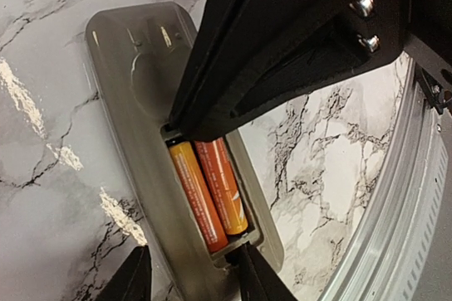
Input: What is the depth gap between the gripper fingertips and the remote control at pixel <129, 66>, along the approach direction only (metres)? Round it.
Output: 0.04 m
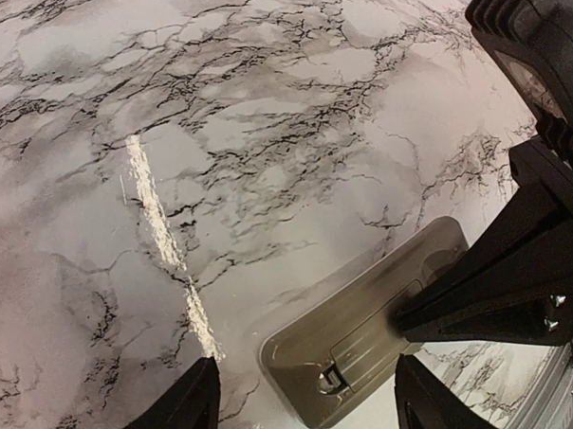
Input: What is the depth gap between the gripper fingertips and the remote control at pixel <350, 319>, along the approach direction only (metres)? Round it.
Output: 0.03 m
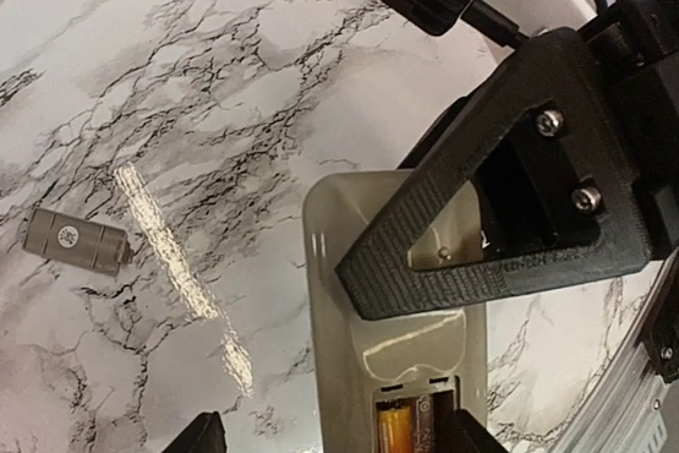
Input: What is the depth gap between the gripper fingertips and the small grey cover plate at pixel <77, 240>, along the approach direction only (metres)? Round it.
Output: 0.10 m
